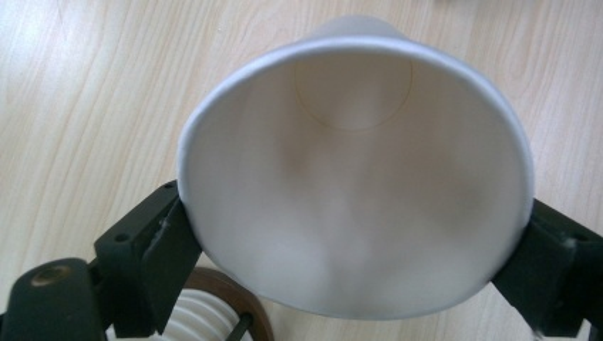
Input: From this vantage point, how far off is the surface at (578, 103)? Round it.
Output: Approximately 0.20 m
Input: How far away does the surface at (269, 289) sit from the point where this was shot? Round it.
Output: Approximately 0.09 m
Input: How far back from the lens is the surface at (450, 228)? Round it.
Output: Approximately 0.09 m
Input: distance from camera to the surface at (435, 202)? Round it.
Output: Approximately 0.10 m
Input: What's the range from the camera to the surface at (172, 192)? Round it.
Output: Approximately 0.08 m
